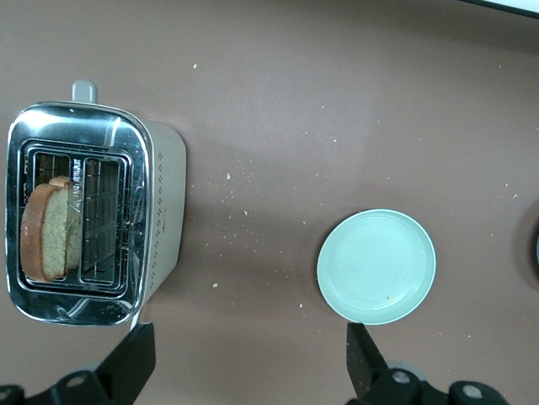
The distance from the fingertips to the bread @ (49, 255) is 26 cm.
The distance from the fingertips to the toaster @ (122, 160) is 26 cm.
The distance from the fingertips to the blue plate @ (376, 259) is 43 cm.
